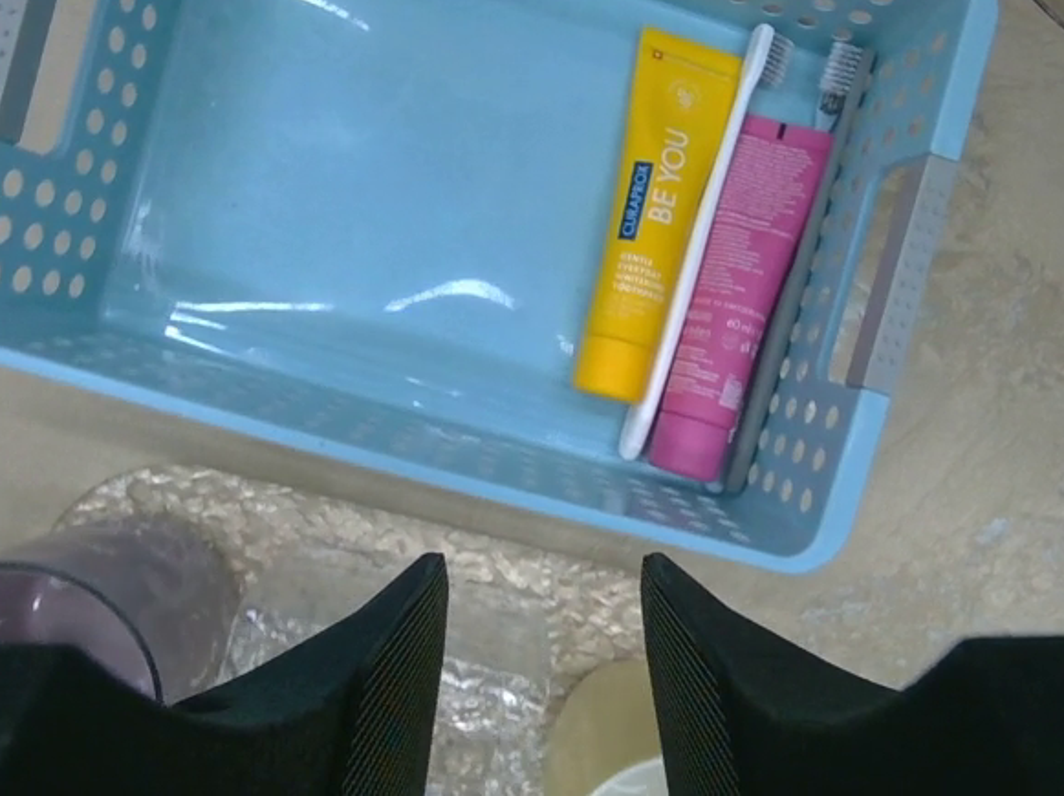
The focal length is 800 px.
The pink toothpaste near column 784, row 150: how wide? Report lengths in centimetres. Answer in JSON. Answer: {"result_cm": 3.0}
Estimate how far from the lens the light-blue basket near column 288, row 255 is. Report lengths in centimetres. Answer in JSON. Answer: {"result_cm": 32.0}
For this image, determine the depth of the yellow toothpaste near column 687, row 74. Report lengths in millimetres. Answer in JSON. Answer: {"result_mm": 319}
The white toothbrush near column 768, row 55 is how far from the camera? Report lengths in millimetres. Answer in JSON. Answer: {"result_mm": 315}
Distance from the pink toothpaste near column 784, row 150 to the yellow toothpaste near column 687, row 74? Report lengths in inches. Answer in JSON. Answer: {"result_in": 2.0}
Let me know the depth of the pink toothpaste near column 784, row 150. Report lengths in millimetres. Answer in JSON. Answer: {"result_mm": 323}
